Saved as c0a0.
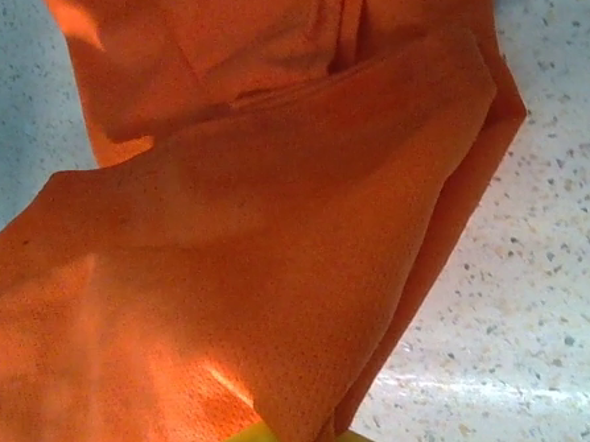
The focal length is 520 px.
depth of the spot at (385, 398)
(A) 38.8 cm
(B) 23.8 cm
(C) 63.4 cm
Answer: B
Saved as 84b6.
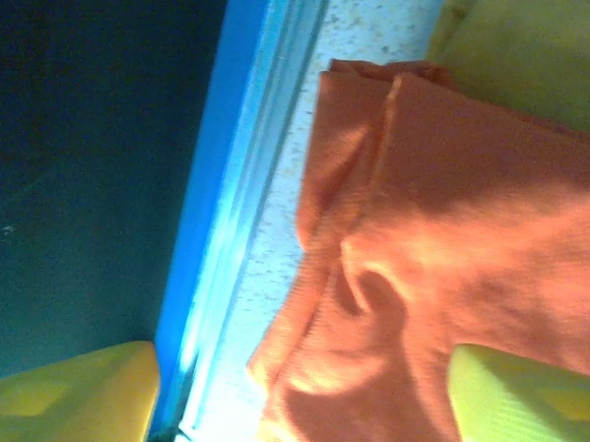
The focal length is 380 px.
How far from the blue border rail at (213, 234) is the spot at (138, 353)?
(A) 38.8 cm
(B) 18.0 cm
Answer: B
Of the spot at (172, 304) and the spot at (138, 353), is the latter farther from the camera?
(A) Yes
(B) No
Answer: B
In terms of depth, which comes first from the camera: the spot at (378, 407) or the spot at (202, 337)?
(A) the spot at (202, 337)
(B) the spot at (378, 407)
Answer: B
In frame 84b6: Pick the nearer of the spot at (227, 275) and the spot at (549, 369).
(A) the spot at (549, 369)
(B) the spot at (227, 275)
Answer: A
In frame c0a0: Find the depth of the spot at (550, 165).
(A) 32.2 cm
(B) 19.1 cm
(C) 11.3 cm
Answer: B
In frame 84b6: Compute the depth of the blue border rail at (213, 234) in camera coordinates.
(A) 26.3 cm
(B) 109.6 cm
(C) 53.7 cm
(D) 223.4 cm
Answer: A
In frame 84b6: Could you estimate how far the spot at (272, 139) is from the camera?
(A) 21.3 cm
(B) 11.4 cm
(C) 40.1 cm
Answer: A
